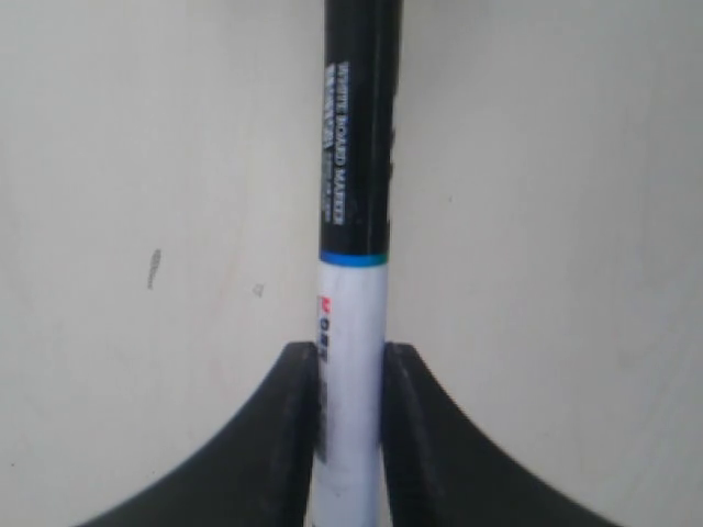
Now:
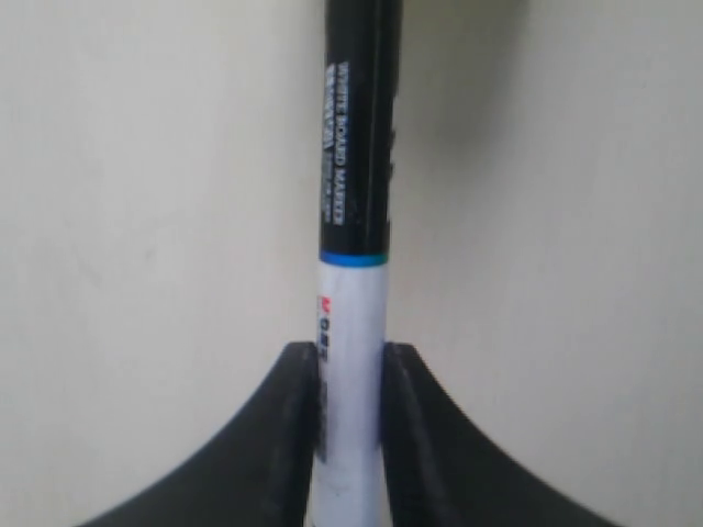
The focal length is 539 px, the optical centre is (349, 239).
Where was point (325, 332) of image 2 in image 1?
moved
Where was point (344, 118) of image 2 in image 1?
moved
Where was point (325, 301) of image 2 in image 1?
moved
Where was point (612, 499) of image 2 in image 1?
[598, 74]
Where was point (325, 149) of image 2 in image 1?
moved
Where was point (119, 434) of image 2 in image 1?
[24, 80]
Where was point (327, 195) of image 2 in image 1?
moved
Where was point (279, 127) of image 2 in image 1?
out of view
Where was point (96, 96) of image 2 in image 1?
out of view
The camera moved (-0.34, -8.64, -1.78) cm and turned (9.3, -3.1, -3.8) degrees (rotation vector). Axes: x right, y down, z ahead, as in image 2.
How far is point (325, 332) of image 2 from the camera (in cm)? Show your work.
Match in image 1: it moved, so can't triangulate
Estimated depth ≈ 11.1 cm
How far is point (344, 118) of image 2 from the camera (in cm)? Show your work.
Match in image 1: it moved, so can't triangulate
Estimated depth ≈ 10.0 cm
